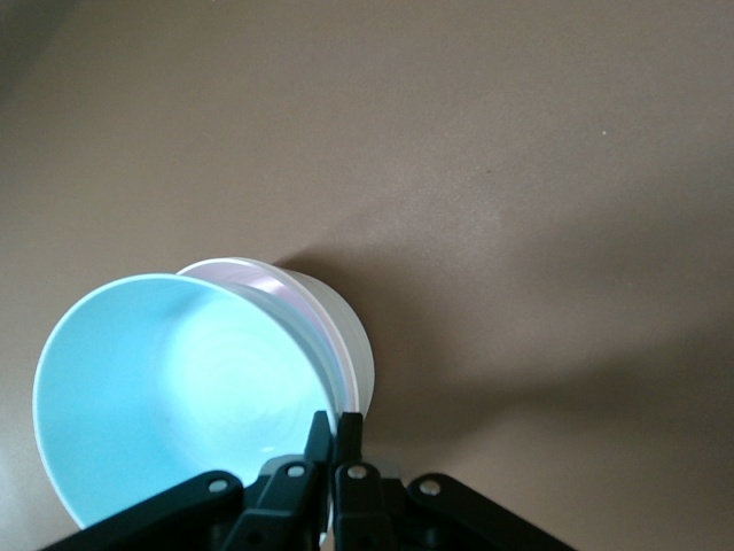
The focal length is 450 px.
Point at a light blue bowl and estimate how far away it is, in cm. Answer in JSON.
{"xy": [174, 378], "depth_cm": 20.0}
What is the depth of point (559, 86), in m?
0.180
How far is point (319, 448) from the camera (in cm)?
13.2
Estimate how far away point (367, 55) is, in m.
0.211
